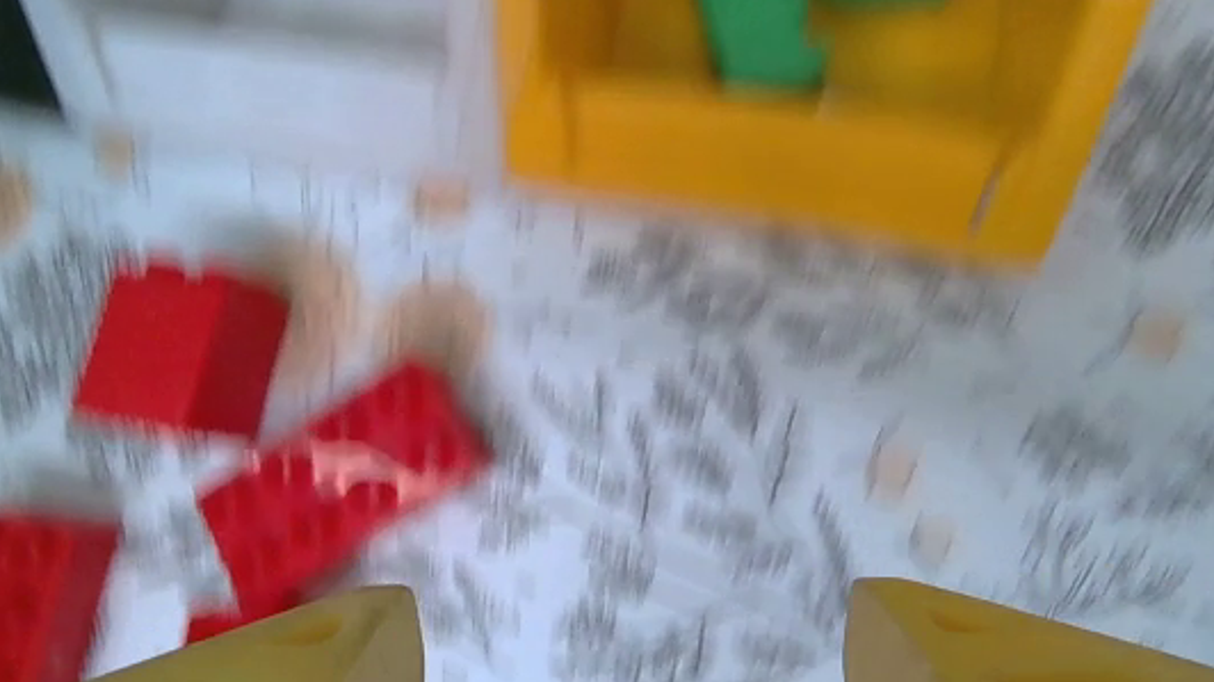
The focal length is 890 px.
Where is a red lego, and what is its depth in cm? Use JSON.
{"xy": [183, 359], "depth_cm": 20.8}
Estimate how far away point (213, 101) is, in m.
0.218
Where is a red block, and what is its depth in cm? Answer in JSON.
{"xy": [309, 496], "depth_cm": 20.8}
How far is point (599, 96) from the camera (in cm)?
19.2
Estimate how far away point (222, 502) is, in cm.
21.0
